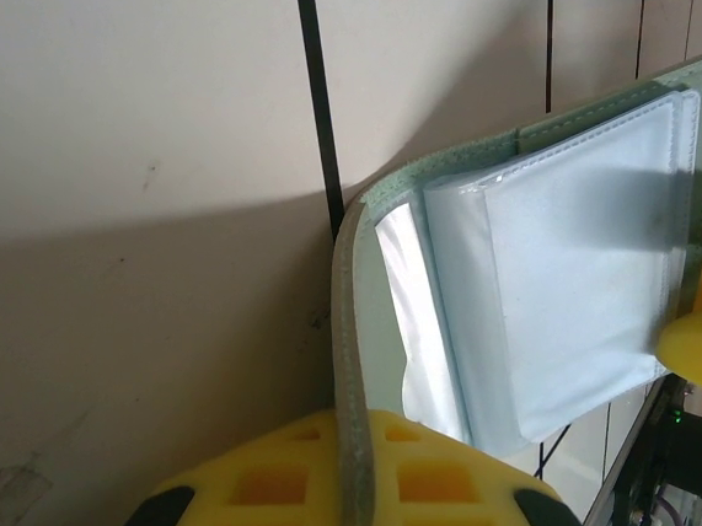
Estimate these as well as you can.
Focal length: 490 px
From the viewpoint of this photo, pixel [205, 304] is 8 centimetres away.
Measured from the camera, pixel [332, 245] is 9 centimetres away.
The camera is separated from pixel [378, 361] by 10 centimetres.
